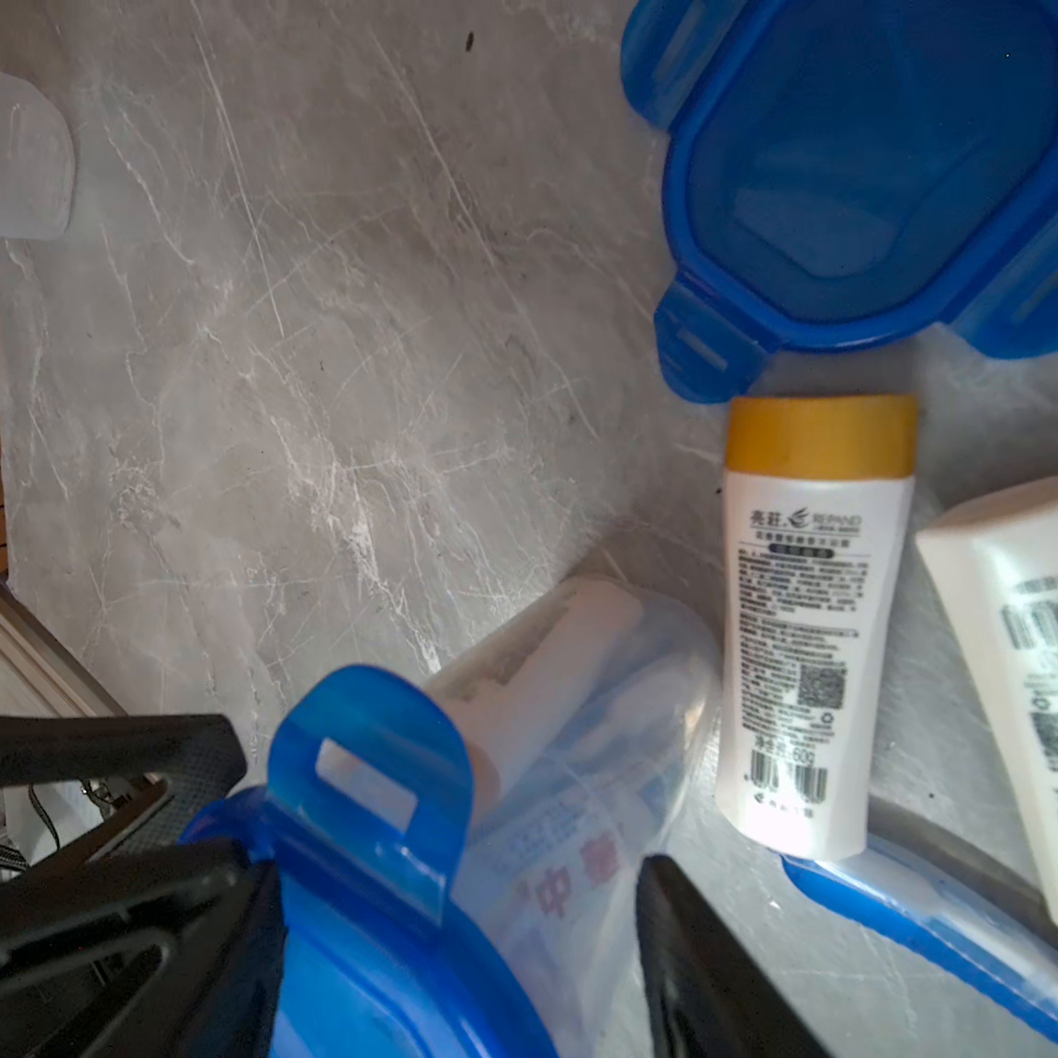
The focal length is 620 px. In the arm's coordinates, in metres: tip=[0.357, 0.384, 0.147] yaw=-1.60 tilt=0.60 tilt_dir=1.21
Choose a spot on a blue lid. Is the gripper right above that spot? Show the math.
Blue lid: pixel (888, 196)
Where the gripper would land: (465, 889)
Offset right in the picture ≈ 0.037 m
Offset up in the picture ≈ 0.107 m
Picture right, in the arm's axes = (cos(yaw), sin(yaw)) = (cos(-1.60), sin(-1.60)) = (-0.029, -1.000)
Picture up, in the arm's axes = (-sin(yaw), cos(yaw)) = (1.000, -0.029)
Move = offset right × picture right + offset up × picture up = 0.037 × (-0.029, -1.000) + 0.107 × (1.000, -0.029) = (0.106, -0.040) m
Goal = tip + move = (0.357, 0.384) + (0.106, -0.040) = (0.463, 0.344) m
Length of the move = √(0.106² + (-0.040)²) = 0.113 m
Lined up (within 0.02 m)? 0.113 ≥ 0.02, so no
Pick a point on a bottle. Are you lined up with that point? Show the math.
Bottle: pixel (821, 456)
Where the gripper would land: (465, 889)
Offset right in the picture ≈ 0.032 m
Offset up in the picture ≈ 0.052 m
Picture right, in the arm's axes = (cos(yaw), sin(yaw)) = (cos(-1.60), sin(-1.60)) = (-0.029, -1.000)
Picture up, in the arm's axes = (-sin(yaw), cos(yaw)) = (1.000, -0.029)
Move = offset right × picture right + offset up × picture up = 0.032 × (-0.029, -1.000) + 0.052 × (1.000, -0.029) = (0.051, -0.034) m
Goal = tip + move = (0.357, 0.384) + (0.051, -0.034) = (0.408, 0.350) m
Length of the move = √(0.051² + (-0.034)²) = 0.061 m
Lined up (within 0.02 m)? 0.061 ≥ 0.02, so no
